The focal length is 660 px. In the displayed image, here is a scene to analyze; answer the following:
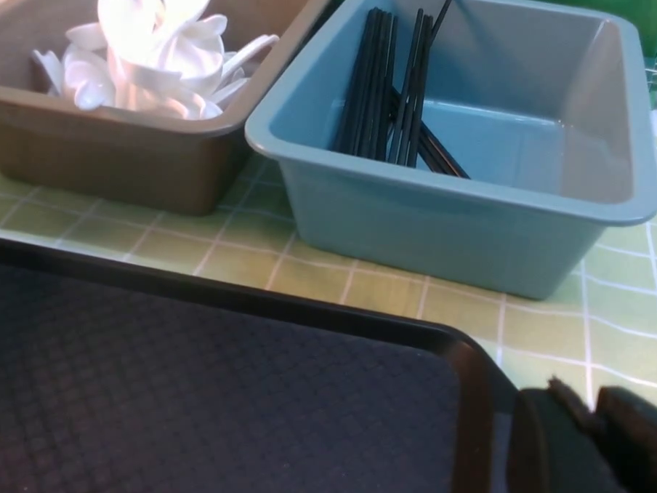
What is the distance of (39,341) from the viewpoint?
36.0 centimetres

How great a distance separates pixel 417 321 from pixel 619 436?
0.861ft

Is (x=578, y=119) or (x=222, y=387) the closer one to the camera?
(x=222, y=387)

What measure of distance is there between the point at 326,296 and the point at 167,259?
0.107 m

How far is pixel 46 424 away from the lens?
31.9 centimetres

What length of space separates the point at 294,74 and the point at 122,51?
0.379 feet

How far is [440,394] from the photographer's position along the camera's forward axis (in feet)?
1.131

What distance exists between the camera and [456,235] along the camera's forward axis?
0.378 meters

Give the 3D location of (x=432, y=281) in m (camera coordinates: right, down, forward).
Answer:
(0.066, 0.023, 0.420)

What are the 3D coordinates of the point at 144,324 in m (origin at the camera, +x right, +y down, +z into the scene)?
(-0.105, 0.044, 0.372)

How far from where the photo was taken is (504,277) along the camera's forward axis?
39.9 cm

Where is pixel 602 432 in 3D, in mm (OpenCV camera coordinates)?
(44, 30, 107)

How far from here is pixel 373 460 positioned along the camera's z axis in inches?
12.25

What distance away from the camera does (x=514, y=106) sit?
0.581 metres

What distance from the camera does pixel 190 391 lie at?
33.7cm

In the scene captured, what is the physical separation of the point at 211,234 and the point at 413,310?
0.147 metres

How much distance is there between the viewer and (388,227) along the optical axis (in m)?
0.390

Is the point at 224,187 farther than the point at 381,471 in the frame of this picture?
Yes

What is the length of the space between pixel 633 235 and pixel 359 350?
9.06 inches

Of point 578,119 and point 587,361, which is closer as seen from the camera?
point 587,361

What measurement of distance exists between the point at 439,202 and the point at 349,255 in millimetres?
91
